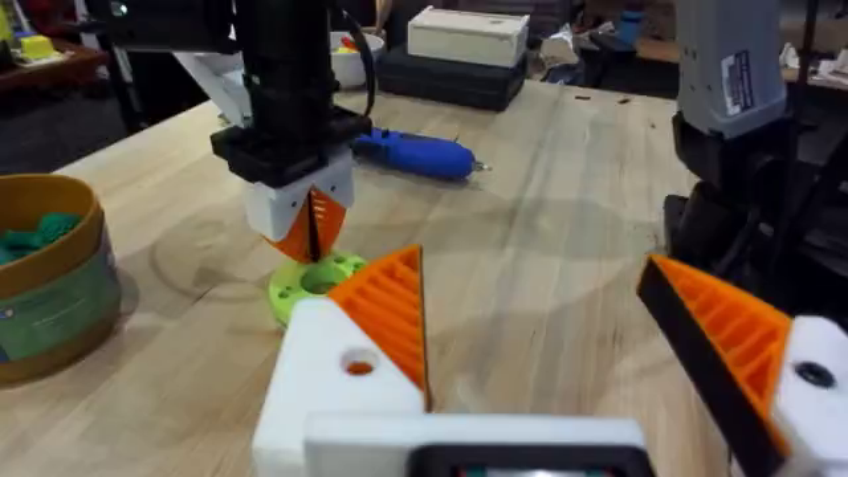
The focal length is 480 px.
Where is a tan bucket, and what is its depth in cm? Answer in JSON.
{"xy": [54, 292], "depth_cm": 31.3}
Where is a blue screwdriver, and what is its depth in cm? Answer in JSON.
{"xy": [412, 151], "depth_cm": 57.9}
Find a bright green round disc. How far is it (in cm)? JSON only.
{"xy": [318, 281], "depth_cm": 41.9}
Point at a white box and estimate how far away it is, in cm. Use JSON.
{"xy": [467, 37], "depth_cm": 78.0}
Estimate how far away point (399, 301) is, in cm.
16.2
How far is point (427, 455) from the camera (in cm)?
10.1
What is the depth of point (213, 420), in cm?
31.6
